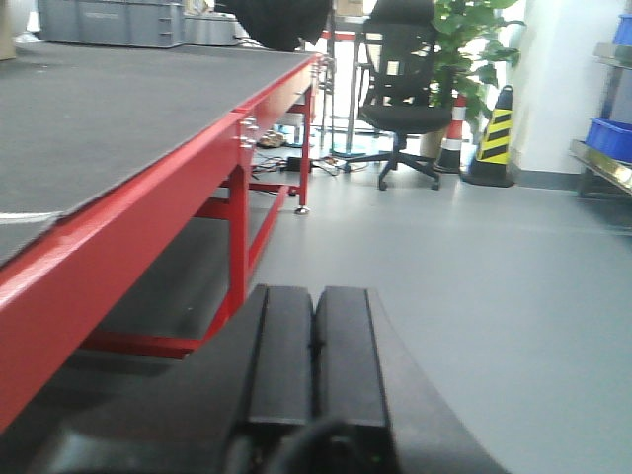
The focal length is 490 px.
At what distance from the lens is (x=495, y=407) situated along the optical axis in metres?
1.36

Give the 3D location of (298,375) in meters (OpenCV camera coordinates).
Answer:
(-0.001, 0.030, 0.090)

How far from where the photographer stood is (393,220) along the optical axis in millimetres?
2591

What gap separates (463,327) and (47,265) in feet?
5.19

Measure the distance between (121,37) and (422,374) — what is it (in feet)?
8.38

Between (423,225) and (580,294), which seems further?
(423,225)

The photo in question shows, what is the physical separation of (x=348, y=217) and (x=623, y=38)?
170.4 cm

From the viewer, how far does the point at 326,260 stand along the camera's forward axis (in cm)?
214.4

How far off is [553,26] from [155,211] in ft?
9.94

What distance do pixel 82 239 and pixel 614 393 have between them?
62.19 inches

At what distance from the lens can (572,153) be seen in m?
2.95

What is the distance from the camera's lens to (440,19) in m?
3.18

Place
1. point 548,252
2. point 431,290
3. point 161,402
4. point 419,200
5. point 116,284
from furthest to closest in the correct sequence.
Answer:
1. point 419,200
2. point 548,252
3. point 431,290
4. point 116,284
5. point 161,402

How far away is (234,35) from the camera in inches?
110.95

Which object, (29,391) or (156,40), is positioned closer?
(29,391)

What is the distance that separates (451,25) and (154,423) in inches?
135.76

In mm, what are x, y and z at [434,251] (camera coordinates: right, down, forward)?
(598, 178, 2271)

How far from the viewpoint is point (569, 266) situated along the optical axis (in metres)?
2.18

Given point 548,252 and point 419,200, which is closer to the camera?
point 548,252

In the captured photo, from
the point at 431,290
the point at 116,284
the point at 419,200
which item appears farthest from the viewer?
the point at 419,200

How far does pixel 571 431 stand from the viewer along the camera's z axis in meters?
1.29

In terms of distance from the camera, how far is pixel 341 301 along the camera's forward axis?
115 mm

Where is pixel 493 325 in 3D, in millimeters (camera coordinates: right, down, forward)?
(665, 398, 1734)
